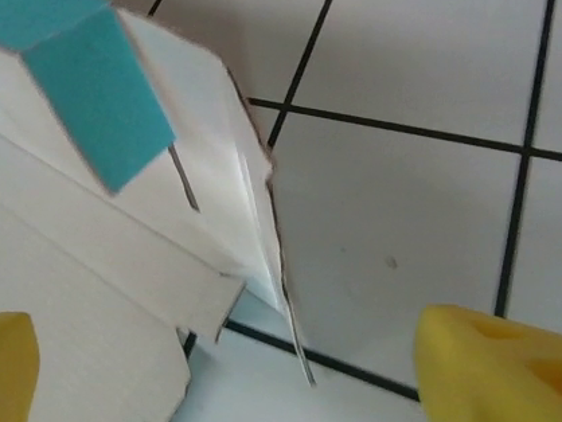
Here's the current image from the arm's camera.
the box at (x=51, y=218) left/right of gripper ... left
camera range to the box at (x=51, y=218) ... 0.25 m
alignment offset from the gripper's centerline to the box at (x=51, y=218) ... 0.08 m to the left, then 0.07 m down
